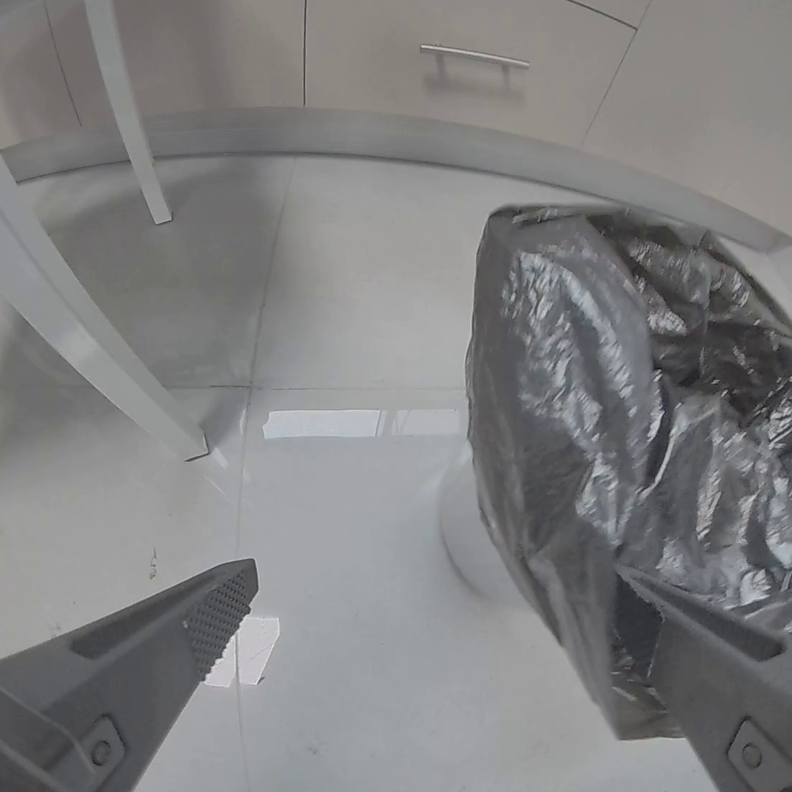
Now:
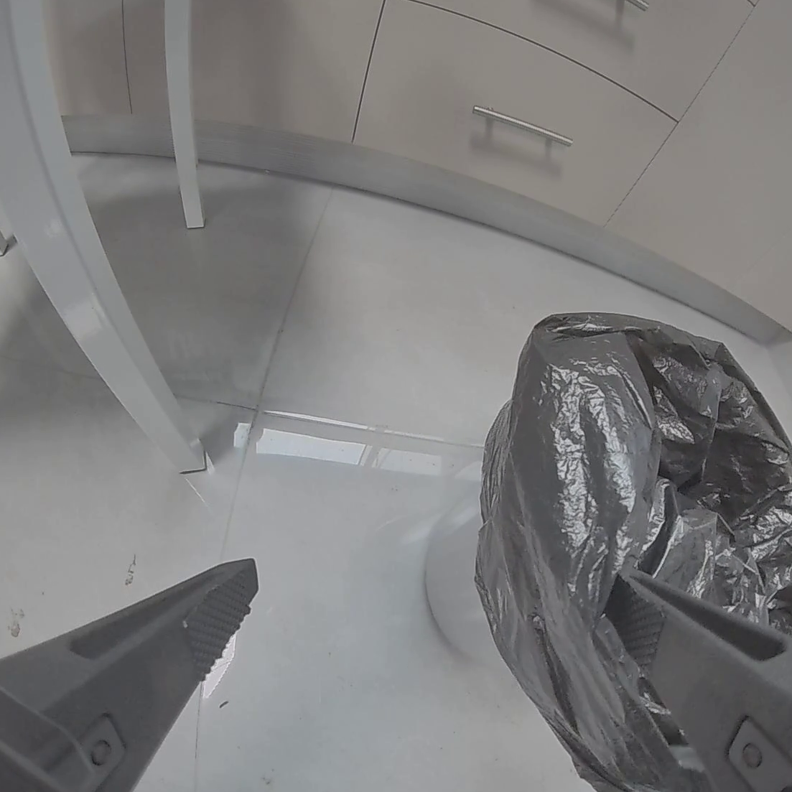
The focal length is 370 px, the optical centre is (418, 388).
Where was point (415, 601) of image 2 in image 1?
[436, 551]
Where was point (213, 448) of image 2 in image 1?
[214, 432]
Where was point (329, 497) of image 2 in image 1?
[336, 460]
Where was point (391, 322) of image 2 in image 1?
[373, 278]
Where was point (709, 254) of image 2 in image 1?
[693, 163]
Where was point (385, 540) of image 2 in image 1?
[398, 494]
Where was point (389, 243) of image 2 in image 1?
[360, 200]
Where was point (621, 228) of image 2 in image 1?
[597, 148]
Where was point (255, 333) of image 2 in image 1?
[239, 313]
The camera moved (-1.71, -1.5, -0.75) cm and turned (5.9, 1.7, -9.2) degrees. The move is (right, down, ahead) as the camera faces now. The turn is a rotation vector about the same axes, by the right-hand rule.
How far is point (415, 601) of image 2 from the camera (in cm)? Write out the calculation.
In image 1: (436, 551)
Lens distortion: too large to triangulate
Estimated depth ≈ 31.5 cm
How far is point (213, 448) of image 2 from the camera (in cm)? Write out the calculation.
In image 1: (214, 432)
Lens distortion: too large to triangulate
Estimated depth ≈ 33.7 cm
